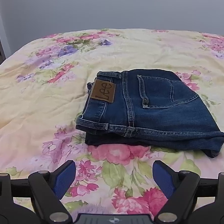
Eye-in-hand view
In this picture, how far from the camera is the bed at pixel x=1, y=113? around 16.5 in
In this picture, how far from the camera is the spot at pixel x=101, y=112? around 14.1 in
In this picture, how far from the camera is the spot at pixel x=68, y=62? around 25.1 in
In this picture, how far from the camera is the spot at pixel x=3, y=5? around 81.2 in
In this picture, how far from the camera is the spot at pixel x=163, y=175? around 4.4 in
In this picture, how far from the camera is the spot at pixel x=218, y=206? around 2.3 in
